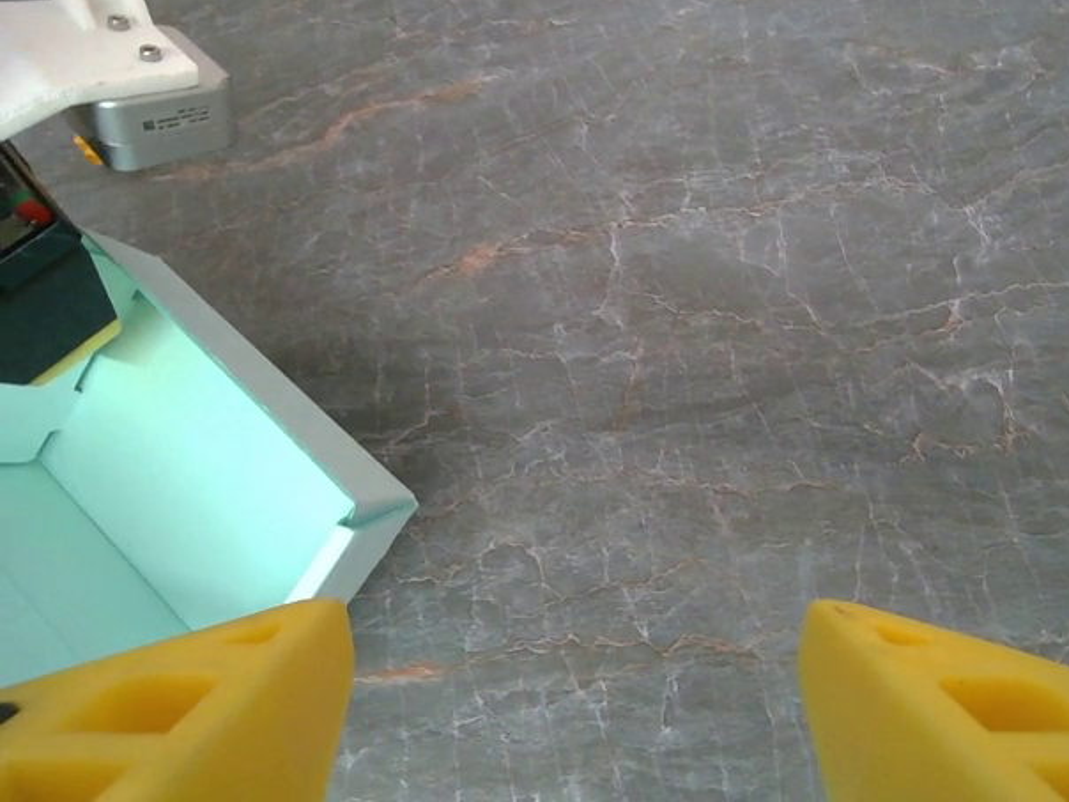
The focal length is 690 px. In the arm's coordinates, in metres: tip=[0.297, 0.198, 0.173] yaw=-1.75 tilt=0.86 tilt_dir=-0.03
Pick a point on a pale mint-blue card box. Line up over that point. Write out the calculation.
Pale mint-blue card box: at (183, 493)
Spot straight below the gripper: (656, 649)
Gap right in the image ≈ -0.166 m
Gap up in the image ≈ 0.053 m
Image right, in the arm's axes = (cos(yaw), sin(yaw)) = (cos(-1.75), sin(-1.75)) = (-0.178, -0.984)
Image up, in the arm's axes = (-sin(yaw), cos(yaw)) = (0.984, -0.178)
Move = gap right × image right + gap up × image up = -0.166 × (-0.178, -0.984) + 0.053 × (0.984, -0.178) = (0.082, 0.154) m
Goal = tip + move = (0.297, 0.198) + (0.082, 0.154) = (0.379, 0.352) m
Length of the move = √(0.082² + 0.154²) = 0.174 m
Lined up already (within 0.02 m)? 0.174 ≥ 0.02, so no
